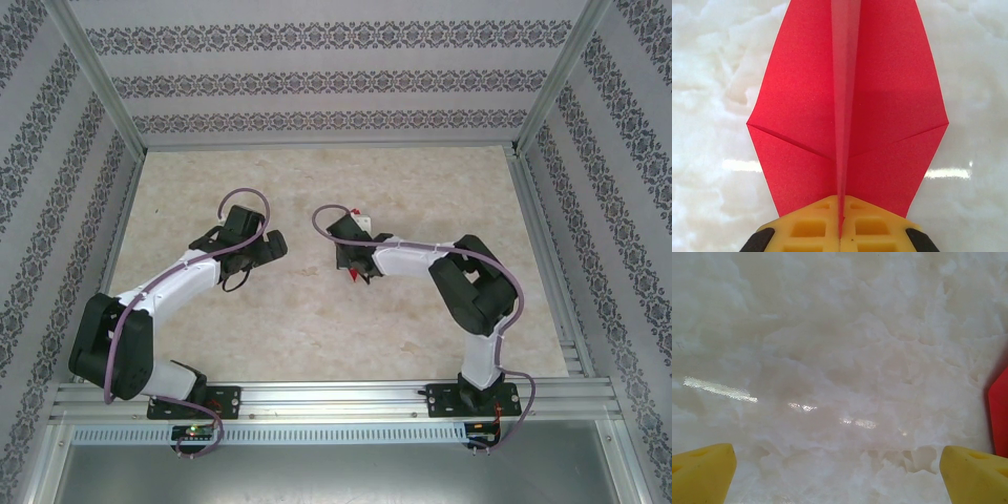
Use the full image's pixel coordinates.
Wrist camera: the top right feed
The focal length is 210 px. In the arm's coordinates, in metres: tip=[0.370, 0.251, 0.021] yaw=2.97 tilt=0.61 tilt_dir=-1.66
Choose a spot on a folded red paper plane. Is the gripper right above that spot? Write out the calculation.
Folded red paper plane: pixel (892, 105)
Going straight down, the gripper lands at: (842, 201)
Error right in the image ≈ 0.026 m
Error up in the image ≈ 0.048 m
Image right, in the arm's axes = (cos(yaw), sin(yaw)) = (cos(2.97), sin(2.97)) = (-0.985, 0.171)
Image up, in the arm's axes = (-sin(yaw), cos(yaw)) = (-0.171, -0.985)
Move = error right · image right + error up · image up = 0.026 · (-0.985, 0.171) + 0.048 · (-0.171, -0.985) = (-0.034, -0.043) m
Target = tip + move = (0.370, 0.251) + (-0.034, -0.043) = (0.336, 0.208) m
Distance to move = √((-0.034)² + (-0.043)²) = 0.055 m
Lined up (within 0.02 m)? 0.055 ≥ 0.02, so no
